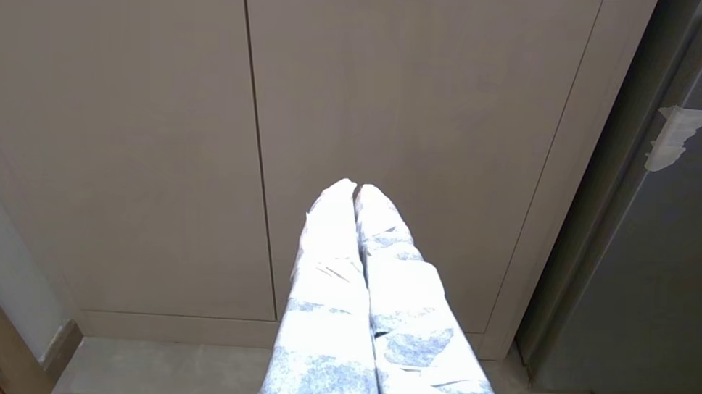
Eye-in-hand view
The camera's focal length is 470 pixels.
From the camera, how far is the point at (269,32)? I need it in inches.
25.7 in, roughly.
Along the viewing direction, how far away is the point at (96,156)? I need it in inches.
Its depth is about 30.2 in.
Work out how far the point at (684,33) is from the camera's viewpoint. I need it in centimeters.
The camera is 64.1 cm from the point at (684,33).
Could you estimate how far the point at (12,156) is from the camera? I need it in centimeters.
The depth is 76.0 cm.
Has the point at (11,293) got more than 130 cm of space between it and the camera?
no
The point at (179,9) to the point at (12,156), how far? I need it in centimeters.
Around 40.4 cm, point to point.
